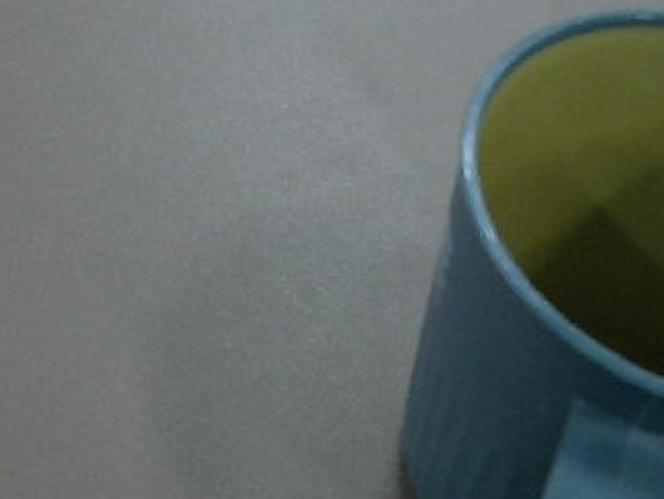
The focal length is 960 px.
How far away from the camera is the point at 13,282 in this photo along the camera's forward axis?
0.241 meters

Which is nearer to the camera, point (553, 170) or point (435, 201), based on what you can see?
point (553, 170)

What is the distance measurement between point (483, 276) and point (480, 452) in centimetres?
4.2

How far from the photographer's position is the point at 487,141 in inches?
6.61

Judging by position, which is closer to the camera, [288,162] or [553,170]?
[553,170]

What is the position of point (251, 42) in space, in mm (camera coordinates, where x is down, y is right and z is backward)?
(-63, -24, -300)

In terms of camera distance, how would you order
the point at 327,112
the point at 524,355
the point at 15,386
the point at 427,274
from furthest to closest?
the point at 327,112
the point at 427,274
the point at 15,386
the point at 524,355

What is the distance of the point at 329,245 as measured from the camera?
25.5 cm

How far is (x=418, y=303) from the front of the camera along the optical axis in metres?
0.246

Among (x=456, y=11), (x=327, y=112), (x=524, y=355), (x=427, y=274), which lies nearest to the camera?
(x=524, y=355)

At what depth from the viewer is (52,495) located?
209 millimetres

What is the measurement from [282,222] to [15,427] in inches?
3.28

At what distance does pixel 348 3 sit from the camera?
316 mm

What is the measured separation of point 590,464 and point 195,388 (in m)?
0.118

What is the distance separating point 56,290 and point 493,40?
158 mm

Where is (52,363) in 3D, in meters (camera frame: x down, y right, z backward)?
(0.026, -0.064, -0.229)

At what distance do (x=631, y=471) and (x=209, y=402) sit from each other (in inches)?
4.65

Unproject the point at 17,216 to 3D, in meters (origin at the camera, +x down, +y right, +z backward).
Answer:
(-0.008, -0.079, -0.253)

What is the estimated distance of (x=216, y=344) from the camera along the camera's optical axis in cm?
23.5

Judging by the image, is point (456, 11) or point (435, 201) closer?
point (435, 201)

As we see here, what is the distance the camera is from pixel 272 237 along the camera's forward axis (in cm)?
25.5

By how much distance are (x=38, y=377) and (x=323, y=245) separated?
3.03 inches

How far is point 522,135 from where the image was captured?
0.587ft
